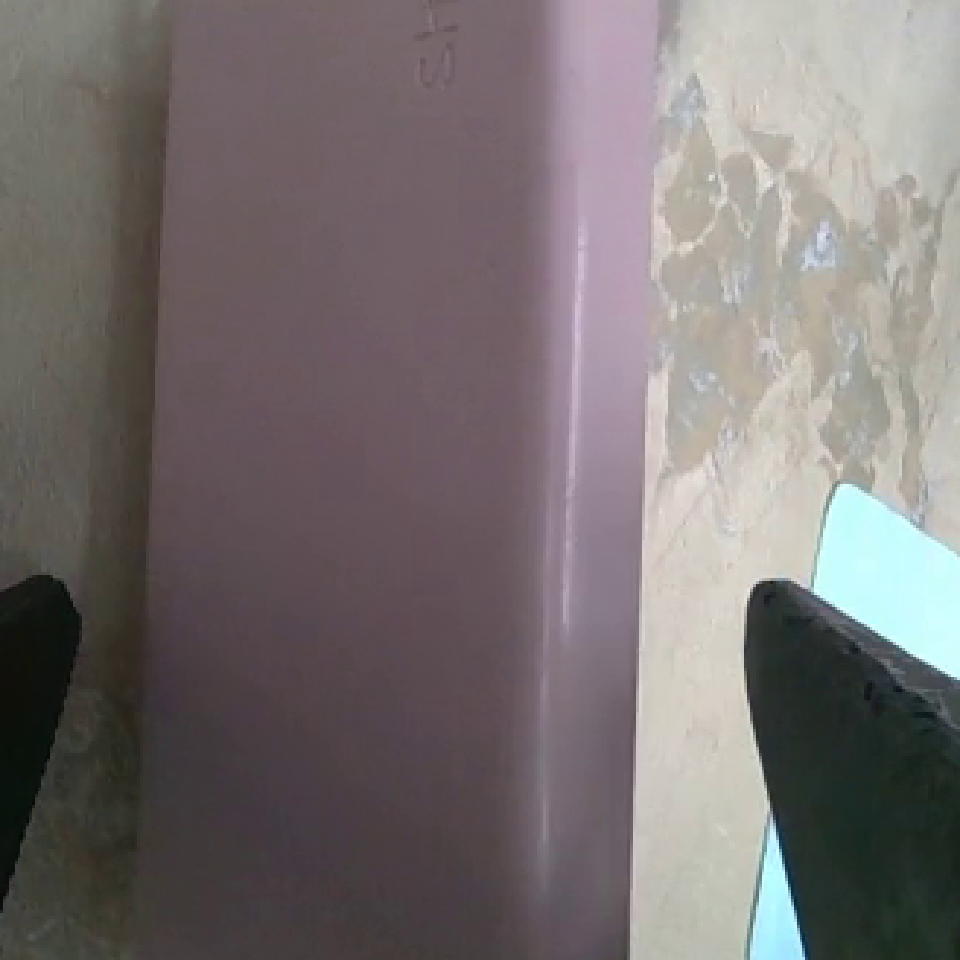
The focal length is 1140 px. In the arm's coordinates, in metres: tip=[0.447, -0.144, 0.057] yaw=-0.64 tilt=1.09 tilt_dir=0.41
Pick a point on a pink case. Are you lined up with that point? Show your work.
Pink case: at (404, 380)
Spot straight below the gripper: (245, 588)
Gap right in the picture: about -0.023 m, after correcting for the viewing angle (in raw pixels, the point is right of the landing spot)
Gap up in the picture: about 0.026 m
Picture right, in the arm's axes = (cos(yaw), sin(yaw)) = (cos(-0.64), sin(-0.64)) = (0.802, -0.597)
Picture up, in the arm's axes = (-sin(yaw), cos(yaw)) = (0.597, 0.802)
Move = gap right * picture right + gap up * picture up = -0.023 * (0.802, -0.597) + 0.026 * (0.597, 0.802) = (-0.003, 0.035) m
Goal = tip + move = (0.447, -0.144) + (-0.003, 0.035) = (0.444, -0.109) m
Distance to move = sqrt((-0.003)^2 + 0.035^2) = 0.035 m
Lined up (within 0.02 m)? 0.035 >= 0.02, so no
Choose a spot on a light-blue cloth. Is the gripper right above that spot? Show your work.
Light-blue cloth: at (888, 576)
Spot straight below the gripper: (245, 588)
Gap right in the picture: about 0.235 m
Gap up in the picture: about -0.013 m
Picture right, in the arm's axes = (cos(yaw), sin(yaw)) = (cos(-0.64), sin(-0.64)) = (0.802, -0.597)
Picture up, in the arm's axes = (-sin(yaw), cos(yaw)) = (0.597, 0.802)
Move = gap right * picture right + gap up * picture up = 0.235 * (0.802, -0.597) + (-0.013) * (0.597, 0.802) = (0.181, -0.151) m
Goal = tip + move = (0.447, -0.144) + (0.181, -0.151) = (0.628, -0.295) m
Distance to move = sqrt(0.181^2 + (-0.151)^2) = 0.236 m
Lined up (within 0.02 m)? 0.236 >= 0.02, so no
